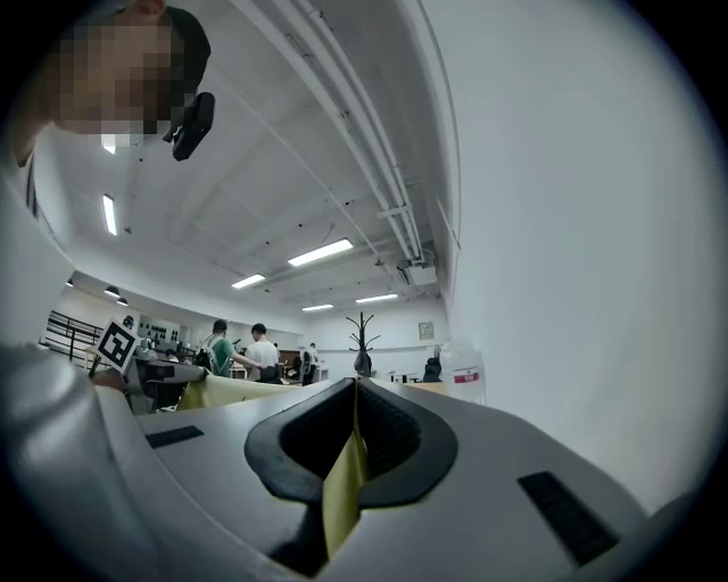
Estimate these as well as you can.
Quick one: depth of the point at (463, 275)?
Approx. 1.48 m.
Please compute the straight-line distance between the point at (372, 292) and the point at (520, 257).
Approx. 4.91 m.
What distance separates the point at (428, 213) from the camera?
Approx. 2.61 m.
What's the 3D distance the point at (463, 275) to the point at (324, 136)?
Approx. 2.28 m.
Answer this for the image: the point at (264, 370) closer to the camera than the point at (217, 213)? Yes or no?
Yes.
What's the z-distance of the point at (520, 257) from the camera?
Approx. 0.43 m.
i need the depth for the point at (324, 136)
Approx. 1.68 m.
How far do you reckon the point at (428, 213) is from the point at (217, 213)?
Approx. 3.87 m.
